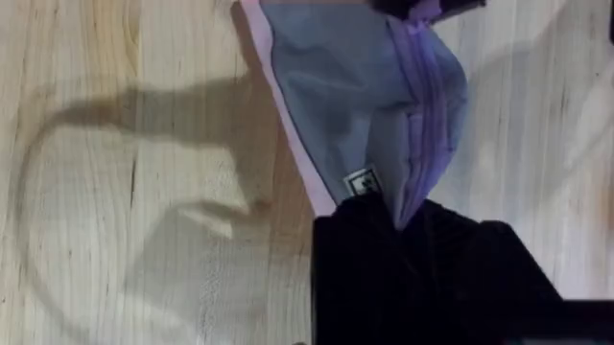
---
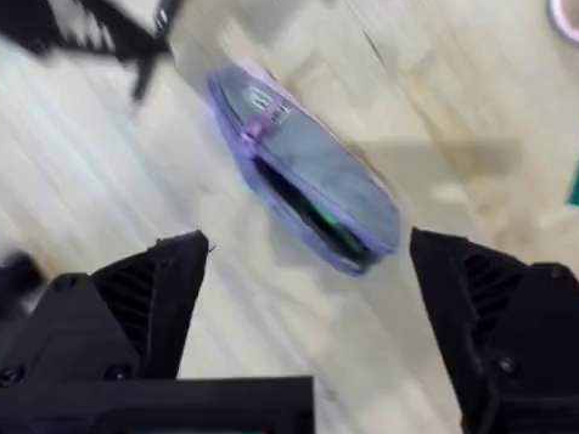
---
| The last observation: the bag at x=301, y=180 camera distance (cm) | 34.1 |
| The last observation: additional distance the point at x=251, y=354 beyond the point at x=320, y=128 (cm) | 9.1 |
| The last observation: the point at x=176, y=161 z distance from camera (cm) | 44.9 |
